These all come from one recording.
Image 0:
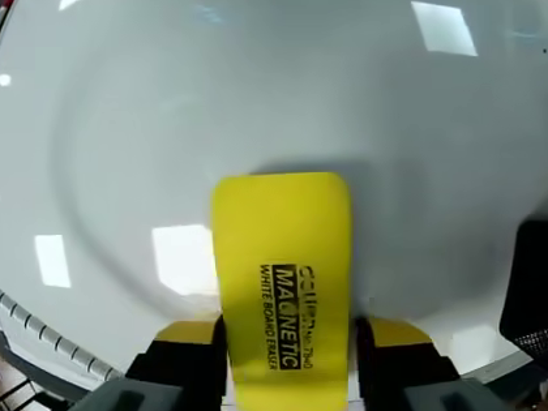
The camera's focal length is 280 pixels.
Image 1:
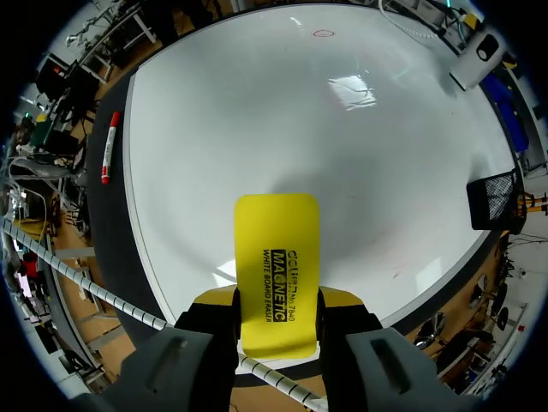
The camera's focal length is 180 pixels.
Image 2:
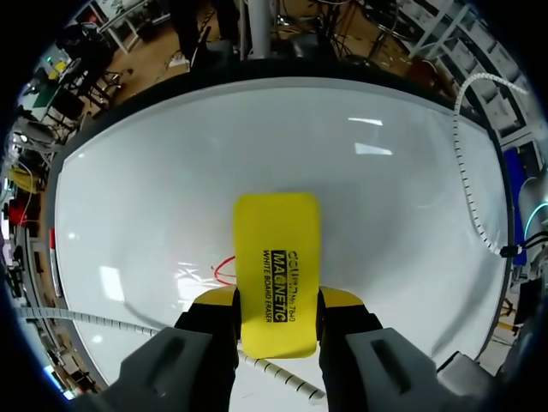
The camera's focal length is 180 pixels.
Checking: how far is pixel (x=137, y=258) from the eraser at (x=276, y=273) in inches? Pixel (x=137, y=258) and the eraser at (x=276, y=273) are 5.2 inches apart.
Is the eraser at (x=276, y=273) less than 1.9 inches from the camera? no
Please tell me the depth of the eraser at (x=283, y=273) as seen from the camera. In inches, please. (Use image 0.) The eraser at (x=283, y=273) is at a depth of 3.8 inches.
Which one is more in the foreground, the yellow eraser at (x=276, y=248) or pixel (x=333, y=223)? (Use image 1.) Between the yellow eraser at (x=276, y=248) and pixel (x=333, y=223), the lens is nearest to the yellow eraser at (x=276, y=248).
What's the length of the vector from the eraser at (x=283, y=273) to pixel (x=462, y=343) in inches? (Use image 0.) The distance of the eraser at (x=283, y=273) from pixel (x=462, y=343) is about 4.6 inches.
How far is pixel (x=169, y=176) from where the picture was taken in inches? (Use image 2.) Seen from the camera, pixel (x=169, y=176) lies at a depth of 5.1 inches.
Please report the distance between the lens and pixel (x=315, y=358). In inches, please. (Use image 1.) The camera is separated from pixel (x=315, y=358) by 6.2 inches.
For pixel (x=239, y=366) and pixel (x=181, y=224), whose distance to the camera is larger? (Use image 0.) Between pixel (x=239, y=366) and pixel (x=181, y=224), the one lying at greater depth is pixel (x=181, y=224).
